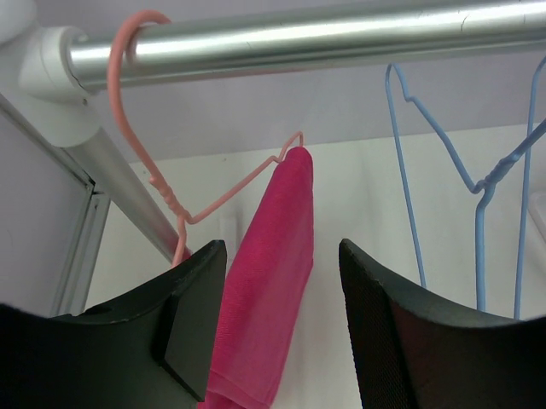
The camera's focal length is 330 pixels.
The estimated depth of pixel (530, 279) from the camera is 50 centimeters.
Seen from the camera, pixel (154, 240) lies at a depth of 25 centimeters.
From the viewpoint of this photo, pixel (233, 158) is 68 centimeters away.
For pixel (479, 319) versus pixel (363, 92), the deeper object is pixel (363, 92).
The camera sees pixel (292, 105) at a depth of 59 centimeters.
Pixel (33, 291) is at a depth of 57 centimeters.
